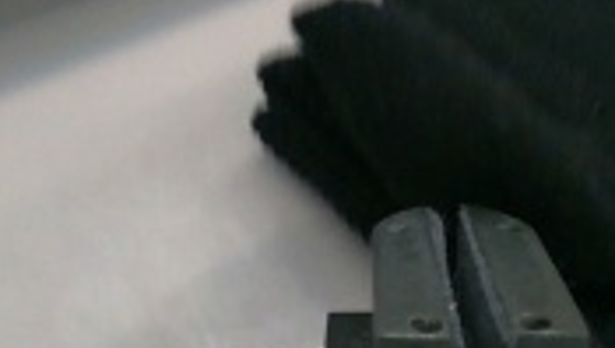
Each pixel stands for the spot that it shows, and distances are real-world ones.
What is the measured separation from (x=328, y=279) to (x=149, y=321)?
32 millimetres

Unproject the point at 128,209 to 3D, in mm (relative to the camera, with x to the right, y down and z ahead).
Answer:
(-33, 7, 143)

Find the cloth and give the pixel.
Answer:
[602,72]

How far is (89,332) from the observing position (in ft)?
0.421

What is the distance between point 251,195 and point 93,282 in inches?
1.29

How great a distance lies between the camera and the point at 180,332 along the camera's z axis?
129 millimetres

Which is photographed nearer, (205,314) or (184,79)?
(205,314)

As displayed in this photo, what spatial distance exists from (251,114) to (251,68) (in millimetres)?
15

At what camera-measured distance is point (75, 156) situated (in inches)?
5.88

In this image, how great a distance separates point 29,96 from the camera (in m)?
0.157

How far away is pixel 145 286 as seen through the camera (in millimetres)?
134

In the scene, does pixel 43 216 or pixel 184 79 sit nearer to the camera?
pixel 43 216

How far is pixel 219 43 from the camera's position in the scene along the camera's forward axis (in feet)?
0.555

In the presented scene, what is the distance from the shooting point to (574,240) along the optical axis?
99mm

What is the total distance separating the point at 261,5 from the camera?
17.7cm

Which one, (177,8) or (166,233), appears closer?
(166,233)

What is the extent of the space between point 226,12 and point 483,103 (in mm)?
89

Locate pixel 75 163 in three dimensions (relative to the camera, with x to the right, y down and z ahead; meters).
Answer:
(-0.043, -0.002, 0.148)
